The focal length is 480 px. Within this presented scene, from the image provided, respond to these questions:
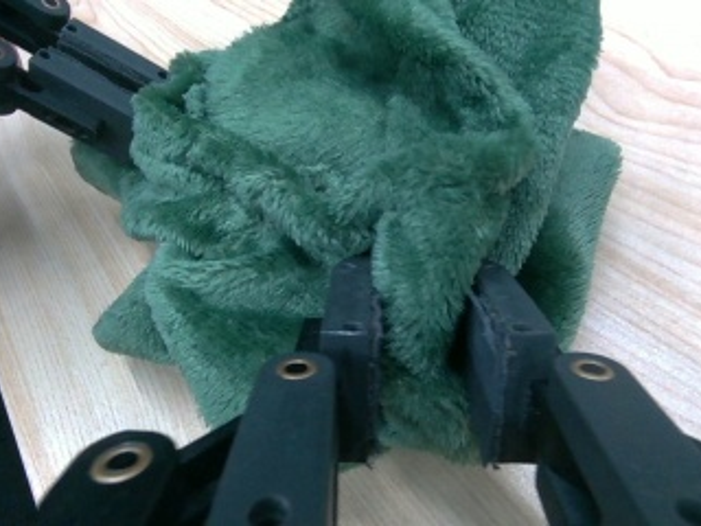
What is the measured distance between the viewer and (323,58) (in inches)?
4.54

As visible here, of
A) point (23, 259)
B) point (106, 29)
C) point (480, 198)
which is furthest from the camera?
point (106, 29)

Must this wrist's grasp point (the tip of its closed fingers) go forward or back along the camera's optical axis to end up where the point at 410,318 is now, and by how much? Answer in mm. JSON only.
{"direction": "back", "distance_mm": 27}

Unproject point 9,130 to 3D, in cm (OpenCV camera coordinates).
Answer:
(-19.3, -7.5, 27.8)

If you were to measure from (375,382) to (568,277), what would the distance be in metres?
0.051

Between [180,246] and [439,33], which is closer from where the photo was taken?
[439,33]

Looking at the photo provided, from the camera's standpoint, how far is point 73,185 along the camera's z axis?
0.762 feet

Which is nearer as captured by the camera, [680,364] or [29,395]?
[680,364]

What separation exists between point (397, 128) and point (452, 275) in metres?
0.032

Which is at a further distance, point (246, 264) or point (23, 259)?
point (23, 259)

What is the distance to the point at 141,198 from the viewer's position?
141 millimetres

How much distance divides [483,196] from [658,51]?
141 millimetres

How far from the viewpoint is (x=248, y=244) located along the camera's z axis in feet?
0.355

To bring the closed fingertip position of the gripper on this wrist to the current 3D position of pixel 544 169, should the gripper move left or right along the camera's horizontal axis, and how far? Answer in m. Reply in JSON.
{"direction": "right", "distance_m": 0.024}

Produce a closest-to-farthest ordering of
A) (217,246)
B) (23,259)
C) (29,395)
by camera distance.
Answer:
(217,246) → (29,395) → (23,259)

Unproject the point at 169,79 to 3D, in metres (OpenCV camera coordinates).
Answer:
(-0.049, -0.050, 0.131)

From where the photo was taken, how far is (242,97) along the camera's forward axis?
0.116 m

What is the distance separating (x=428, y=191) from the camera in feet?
0.285

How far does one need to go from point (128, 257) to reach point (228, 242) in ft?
0.346

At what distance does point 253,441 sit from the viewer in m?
0.055

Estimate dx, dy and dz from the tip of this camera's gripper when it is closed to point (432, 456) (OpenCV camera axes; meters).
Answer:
(0.007, 0.044, 0.010)

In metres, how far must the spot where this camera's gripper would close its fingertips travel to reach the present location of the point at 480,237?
0.029

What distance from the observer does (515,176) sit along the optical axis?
85 millimetres

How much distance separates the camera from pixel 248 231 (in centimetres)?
10.8

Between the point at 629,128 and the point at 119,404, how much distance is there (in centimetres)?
19.4

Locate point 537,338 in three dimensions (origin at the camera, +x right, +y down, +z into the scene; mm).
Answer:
(28, 11, 70)

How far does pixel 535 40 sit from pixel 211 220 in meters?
0.079
